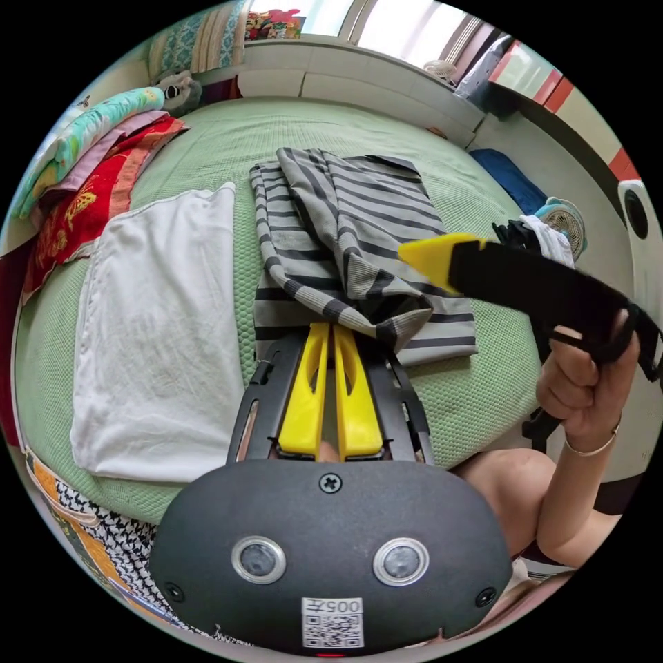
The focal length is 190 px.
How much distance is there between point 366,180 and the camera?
0.247m

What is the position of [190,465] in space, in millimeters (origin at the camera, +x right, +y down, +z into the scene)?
(-141, 126, 135)

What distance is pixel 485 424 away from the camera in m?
0.223

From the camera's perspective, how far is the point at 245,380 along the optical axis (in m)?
0.173

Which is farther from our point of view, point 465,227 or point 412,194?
point 465,227

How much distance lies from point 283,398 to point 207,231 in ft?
0.722

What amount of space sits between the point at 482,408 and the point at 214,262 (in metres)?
0.392

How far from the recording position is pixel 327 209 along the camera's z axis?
19.4 cm

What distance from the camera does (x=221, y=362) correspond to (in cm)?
15.7

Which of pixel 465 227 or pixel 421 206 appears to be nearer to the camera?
pixel 421 206

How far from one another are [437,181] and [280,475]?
2.086ft

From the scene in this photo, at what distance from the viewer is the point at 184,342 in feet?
0.504

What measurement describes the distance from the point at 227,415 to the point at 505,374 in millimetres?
402

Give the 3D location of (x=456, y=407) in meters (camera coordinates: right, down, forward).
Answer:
(0.164, 0.094, 0.219)

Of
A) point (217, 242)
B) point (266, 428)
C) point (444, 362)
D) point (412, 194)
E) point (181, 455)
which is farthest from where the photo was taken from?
point (412, 194)

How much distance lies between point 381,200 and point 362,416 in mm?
299

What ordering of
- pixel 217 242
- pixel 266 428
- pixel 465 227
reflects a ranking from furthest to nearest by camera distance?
pixel 465 227, pixel 217 242, pixel 266 428

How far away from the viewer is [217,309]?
0.163m

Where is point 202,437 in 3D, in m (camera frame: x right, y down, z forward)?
(-0.126, 0.095, 0.146)

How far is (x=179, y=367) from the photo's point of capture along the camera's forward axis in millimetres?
151

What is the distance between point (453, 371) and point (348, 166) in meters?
0.348

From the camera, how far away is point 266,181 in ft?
0.719

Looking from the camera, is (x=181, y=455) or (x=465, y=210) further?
(x=465, y=210)
